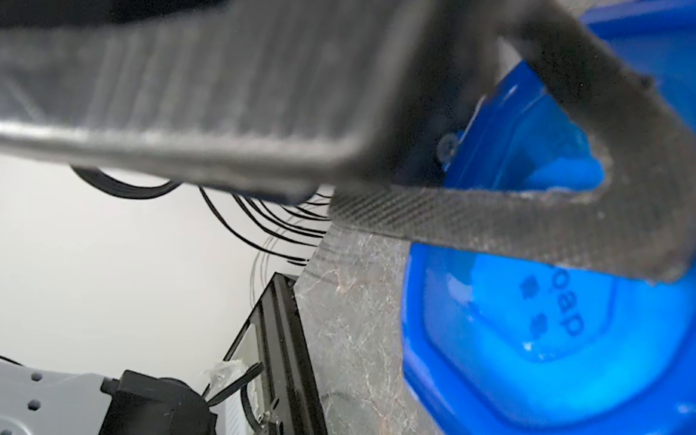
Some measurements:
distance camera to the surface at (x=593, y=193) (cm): 6.5
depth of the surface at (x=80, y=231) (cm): 63.1
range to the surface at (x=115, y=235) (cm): 64.0
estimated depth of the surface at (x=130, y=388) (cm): 36.1
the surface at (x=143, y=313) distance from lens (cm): 67.9
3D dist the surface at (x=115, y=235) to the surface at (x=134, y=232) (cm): 1.9
